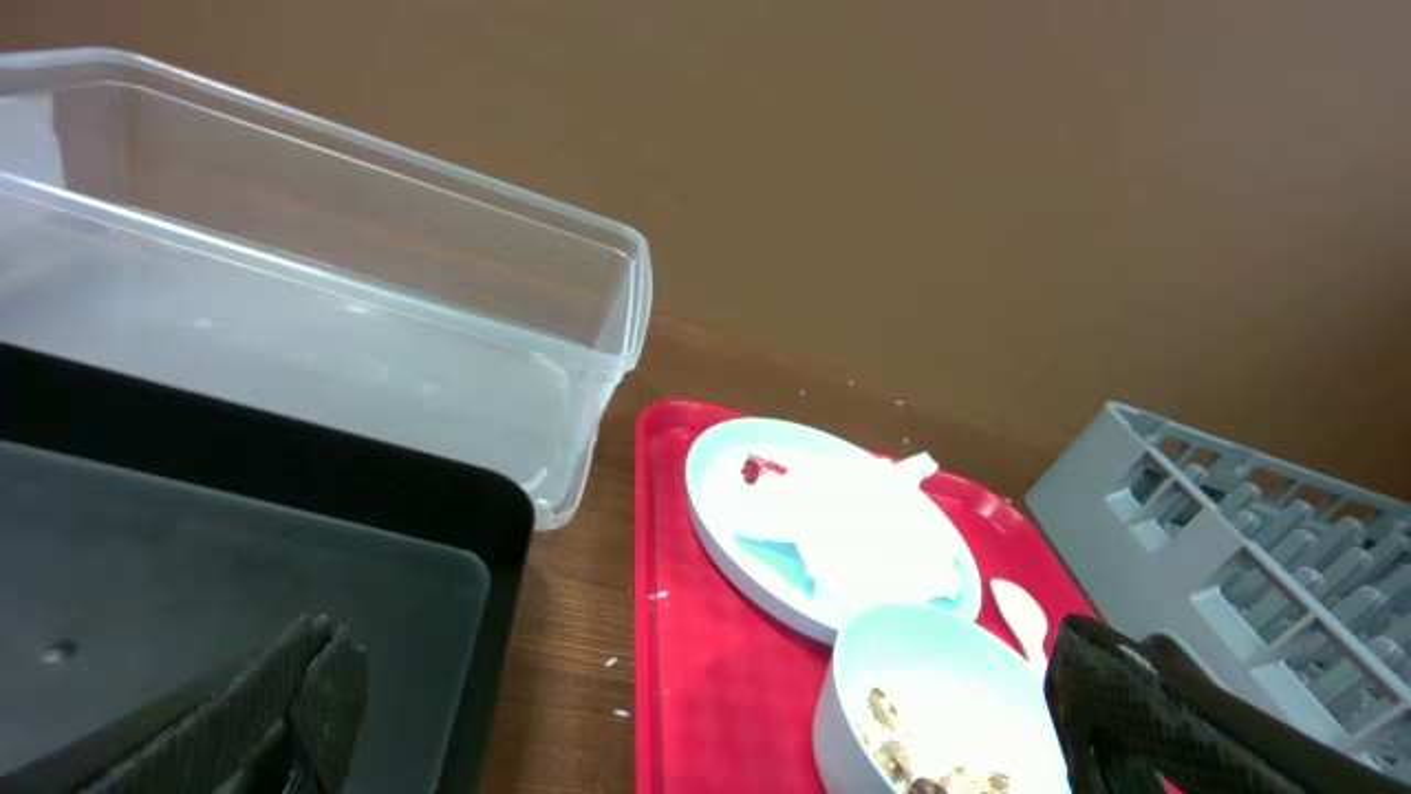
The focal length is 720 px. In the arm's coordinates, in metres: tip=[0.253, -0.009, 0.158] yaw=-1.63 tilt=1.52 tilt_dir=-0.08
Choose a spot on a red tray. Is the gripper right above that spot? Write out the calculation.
Red tray: pixel (733, 671)
Spot straight below the gripper: below the image
Offset right in the image ≈ 0.080 m
Offset up in the image ≈ 0.156 m
Image right, in the arm's axes = (cos(yaw), sin(yaw)) = (cos(-1.63), sin(-1.63)) = (-0.059, -0.998)
Image up, in the arm's axes = (-sin(yaw), cos(yaw)) = (0.998, -0.059)
Move = offset right × image right + offset up × image up = 0.080 × (-0.059, -0.998) + 0.156 × (0.998, -0.059) = (0.151, -0.089) m
Target = tip + move = (0.253, -0.009) + (0.151, -0.089) = (0.404, -0.098) m
Distance to move = √(0.151² + (-0.089)²) = 0.175 m
Lined up (within 0.02 m)? 0.175 ≥ 0.02, so no
